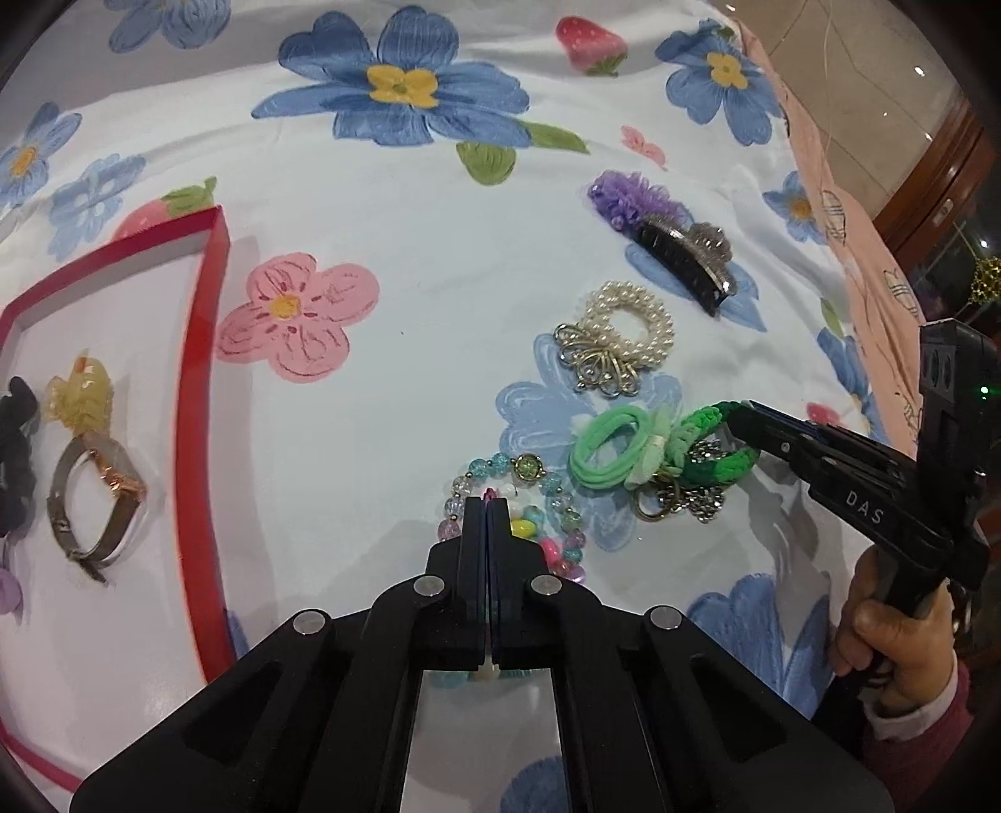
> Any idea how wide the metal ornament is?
roughly 4.6 cm
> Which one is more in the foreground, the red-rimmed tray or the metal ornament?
the red-rimmed tray
